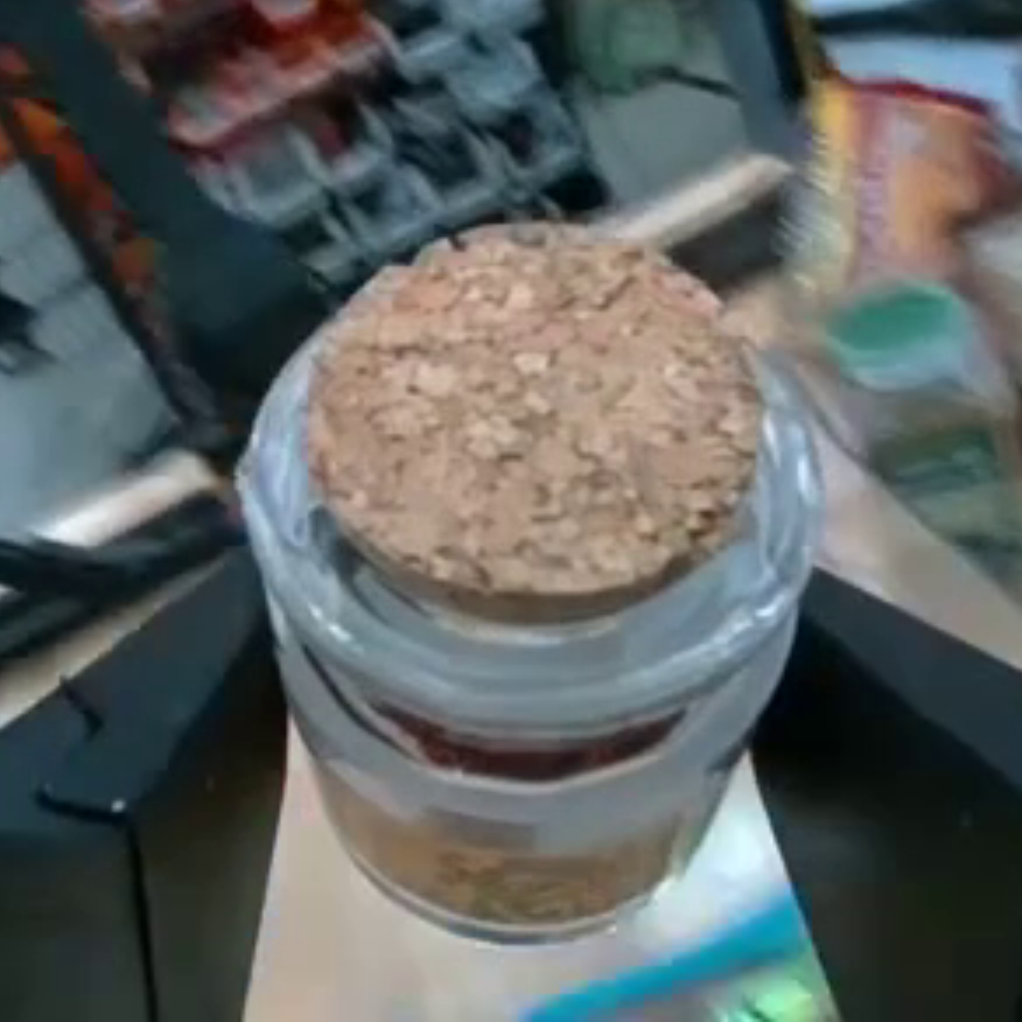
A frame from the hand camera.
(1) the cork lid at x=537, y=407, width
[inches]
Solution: 1.2 inches
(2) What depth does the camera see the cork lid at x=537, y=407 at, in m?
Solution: 0.075 metres
